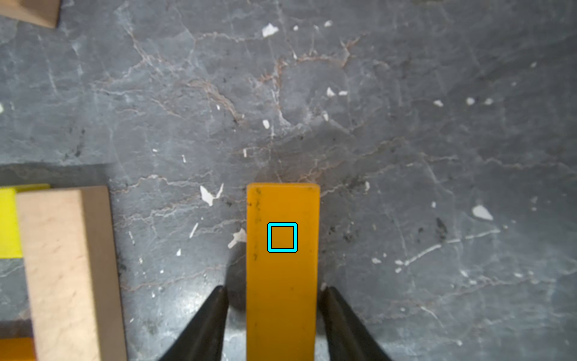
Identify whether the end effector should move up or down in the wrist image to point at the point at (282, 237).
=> Up
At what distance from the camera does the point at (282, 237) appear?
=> 8.1 cm
